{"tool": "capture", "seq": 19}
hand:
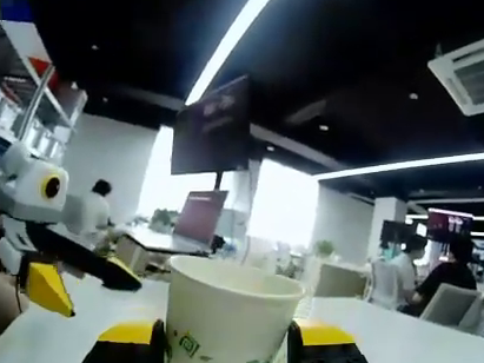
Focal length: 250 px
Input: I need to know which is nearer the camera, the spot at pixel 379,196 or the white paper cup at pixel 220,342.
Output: the white paper cup at pixel 220,342
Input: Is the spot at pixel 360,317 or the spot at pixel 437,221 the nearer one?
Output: the spot at pixel 360,317
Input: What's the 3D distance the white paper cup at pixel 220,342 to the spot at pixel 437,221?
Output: approximately 3.22 m
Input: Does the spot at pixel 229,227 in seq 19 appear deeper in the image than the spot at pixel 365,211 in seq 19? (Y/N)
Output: N
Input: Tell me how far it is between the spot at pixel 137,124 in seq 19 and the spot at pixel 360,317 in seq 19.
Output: approximately 5.04 m
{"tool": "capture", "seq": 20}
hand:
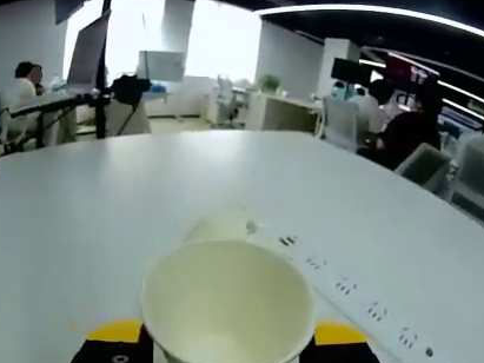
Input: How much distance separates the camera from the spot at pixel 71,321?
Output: approximately 0.13 m
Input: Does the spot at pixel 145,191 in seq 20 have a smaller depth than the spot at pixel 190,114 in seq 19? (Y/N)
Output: Y
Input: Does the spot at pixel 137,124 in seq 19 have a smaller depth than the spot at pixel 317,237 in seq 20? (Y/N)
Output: N
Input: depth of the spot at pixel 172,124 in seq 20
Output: approximately 4.31 m
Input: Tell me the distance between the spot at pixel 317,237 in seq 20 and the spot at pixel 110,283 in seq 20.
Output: approximately 0.24 m
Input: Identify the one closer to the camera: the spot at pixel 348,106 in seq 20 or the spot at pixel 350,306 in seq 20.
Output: the spot at pixel 350,306 in seq 20
